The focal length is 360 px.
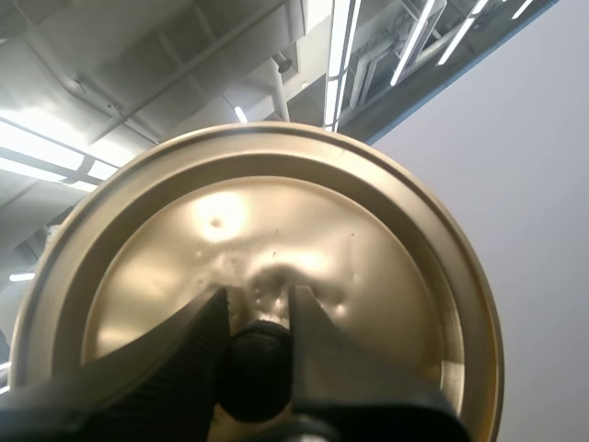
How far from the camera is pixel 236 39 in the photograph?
7.175 feet

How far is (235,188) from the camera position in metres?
0.150

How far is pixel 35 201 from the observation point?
228.7cm

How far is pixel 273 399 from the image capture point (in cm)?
11.1

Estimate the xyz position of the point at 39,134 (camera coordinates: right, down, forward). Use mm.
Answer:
(-1192, -388, 1611)

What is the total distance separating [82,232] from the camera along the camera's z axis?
13.8cm

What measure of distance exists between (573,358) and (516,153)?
0.931 feet

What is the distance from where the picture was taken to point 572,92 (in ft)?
1.614

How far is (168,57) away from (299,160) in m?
2.133

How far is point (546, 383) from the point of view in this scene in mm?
468

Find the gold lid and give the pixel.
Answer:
[277, 267]

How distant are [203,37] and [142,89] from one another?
461mm

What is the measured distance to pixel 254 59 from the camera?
249.8 cm

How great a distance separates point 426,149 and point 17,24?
2.142m

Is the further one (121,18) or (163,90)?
(163,90)

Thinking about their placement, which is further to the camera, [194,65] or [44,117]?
[194,65]

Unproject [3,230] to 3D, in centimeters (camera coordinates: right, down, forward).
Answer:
(-195.6, 6.9, 232.7)
